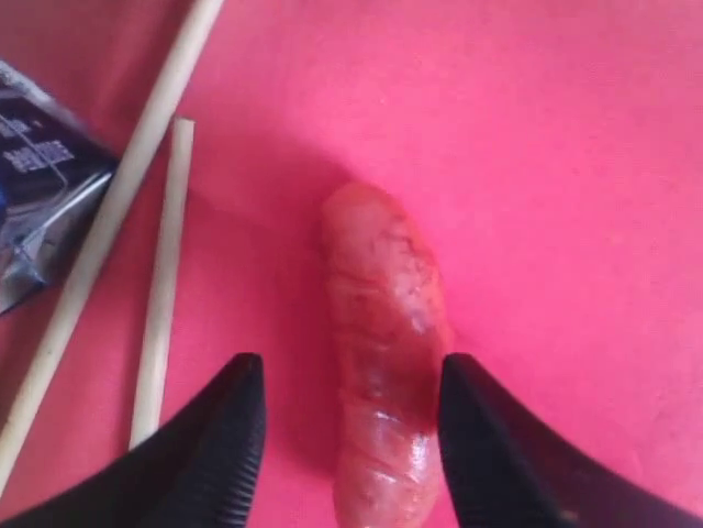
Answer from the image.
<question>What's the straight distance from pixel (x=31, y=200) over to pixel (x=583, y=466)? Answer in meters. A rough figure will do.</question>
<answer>0.10</answer>
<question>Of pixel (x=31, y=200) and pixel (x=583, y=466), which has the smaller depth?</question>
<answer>pixel (x=583, y=466)</answer>
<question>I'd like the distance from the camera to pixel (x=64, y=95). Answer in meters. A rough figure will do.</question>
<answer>0.13</answer>
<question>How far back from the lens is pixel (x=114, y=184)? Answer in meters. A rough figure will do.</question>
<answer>0.13</answer>
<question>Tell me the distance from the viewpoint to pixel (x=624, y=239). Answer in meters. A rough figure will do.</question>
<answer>0.14</answer>
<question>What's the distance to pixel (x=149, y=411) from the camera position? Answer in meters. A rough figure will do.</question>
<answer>0.15</answer>
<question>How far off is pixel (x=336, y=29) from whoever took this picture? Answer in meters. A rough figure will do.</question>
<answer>0.12</answer>
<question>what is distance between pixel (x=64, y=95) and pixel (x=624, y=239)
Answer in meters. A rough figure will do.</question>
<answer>0.14</answer>
